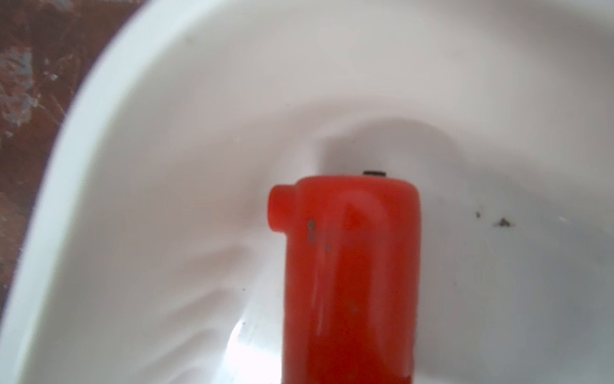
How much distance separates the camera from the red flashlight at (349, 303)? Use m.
0.069 meters

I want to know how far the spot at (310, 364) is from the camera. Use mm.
72 millimeters

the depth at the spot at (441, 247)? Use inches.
3.8 inches

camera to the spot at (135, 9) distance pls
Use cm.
12.4 centimeters

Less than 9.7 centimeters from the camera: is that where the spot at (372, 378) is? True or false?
true

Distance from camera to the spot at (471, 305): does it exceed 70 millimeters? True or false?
true

